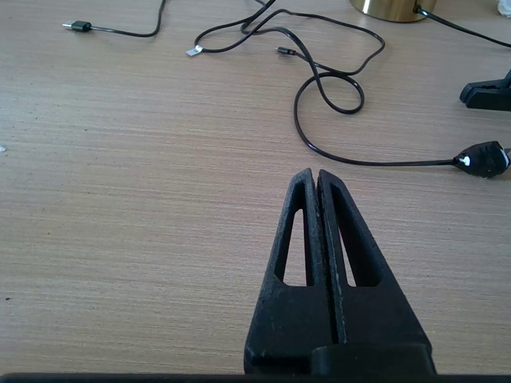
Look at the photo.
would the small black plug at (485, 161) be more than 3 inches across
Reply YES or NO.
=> NO.
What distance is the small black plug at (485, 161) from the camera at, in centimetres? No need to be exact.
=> 29 centimetres.
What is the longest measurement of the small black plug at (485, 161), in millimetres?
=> 43 millimetres.
